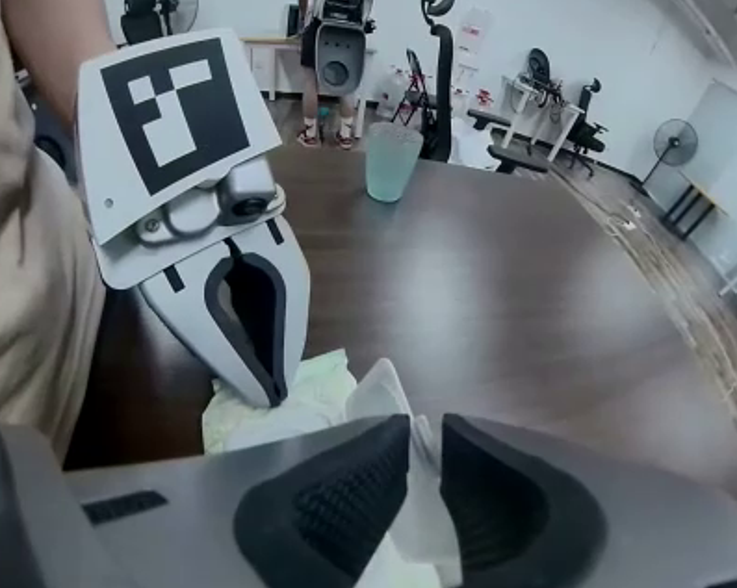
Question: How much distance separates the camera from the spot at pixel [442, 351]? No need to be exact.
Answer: The spot at pixel [442, 351] sits about 26 cm away.

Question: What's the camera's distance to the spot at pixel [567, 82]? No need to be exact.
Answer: I'd estimate 234 cm.

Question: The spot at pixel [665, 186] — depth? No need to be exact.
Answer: It's 267 cm away.

